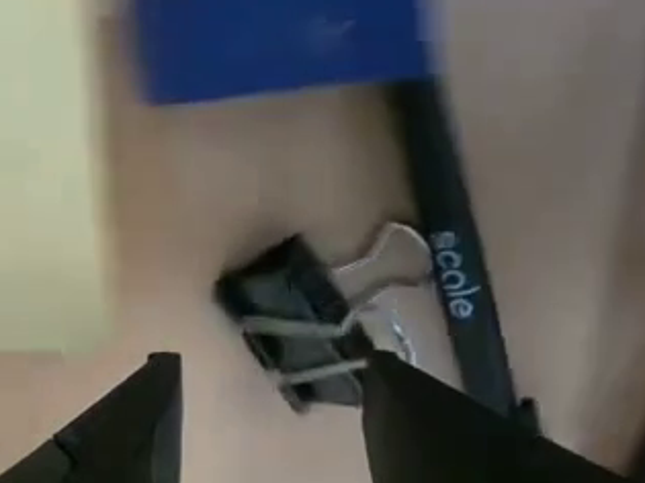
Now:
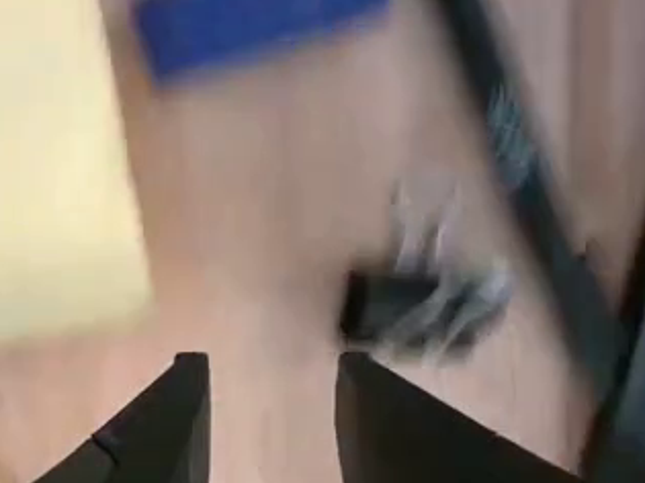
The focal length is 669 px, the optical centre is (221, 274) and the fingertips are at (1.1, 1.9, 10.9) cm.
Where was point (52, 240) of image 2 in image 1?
[17, 249]
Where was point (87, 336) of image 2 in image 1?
[42, 351]
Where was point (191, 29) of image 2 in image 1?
[189, 53]
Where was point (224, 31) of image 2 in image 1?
[225, 66]
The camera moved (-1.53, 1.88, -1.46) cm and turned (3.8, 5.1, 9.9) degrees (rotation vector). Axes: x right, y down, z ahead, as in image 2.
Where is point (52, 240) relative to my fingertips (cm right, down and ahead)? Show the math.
Same point in image 1: (17, 249)
Lens distortion: small
Without the rotation = (17, 249) rotated by (-3.8, -5.1, -9.9) degrees = (-48, 335)
Disparity in x = -48 - 52 = -100 px
Pixels from centre = -48 - 221 = -269 px
Depth = (focal length * move right - pixels from centre * move ahead) / disparity = (669 * (-1.53) - (-269) * (-1.46)) / (-100) = (-1023.57 - 392.74) / (-100) = -1416.31 / (-100) = 14.2 cm
Right of the camera = (x - centre x) * depth / focal length = (52 - 221) * 14.2 / 669 = -3.6 cm
Down from the camera = (y - centre y) * depth / focal length = (240 - 274) * 14.2 / 669 = -0.7 cm
Offset = (right, down, depth) - fingertips = (-3.6, -0.7, 14.2) - (1.1, 1.9, 10.9) = (-4.7, -2.6, 3.3) cm
Between the fingers? no
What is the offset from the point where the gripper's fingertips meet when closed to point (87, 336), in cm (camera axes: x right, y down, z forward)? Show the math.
Same point in image 1: (42, 351)
Lens distortion: small
Without the rotation = (42, 351) rotated by (-3.8, -5.1, -9.9) degrees = (-5, 435)
Disparity in y = 435 - 336 = 99 px
Pixels from centre = 435 - 274 = 161 px
Depth = (focal length * move down - pixels from centre * move ahead) / disparity = (669 * 1.88 - 161 * (-1.46)) / 99 = (1257.72 - (-235.06)) / 99 = 1492.78 / 99 = 15.1 cm
Right of the camera = (x - centre x) * depth / focal length = (87 - 221) * 15.1 / 669 = -3.0 cm
Down from the camera = (y - centre y) * depth / focal length = (336 - 274) * 15.1 / 669 = 1.4 cm
Offset = (right, down, depth) - fingertips = (-3.0, 1.4, 15.1) - (1.1, 1.9, 10.9) = (-4.1, -0.5, 4.2) cm
Between the fingers? no
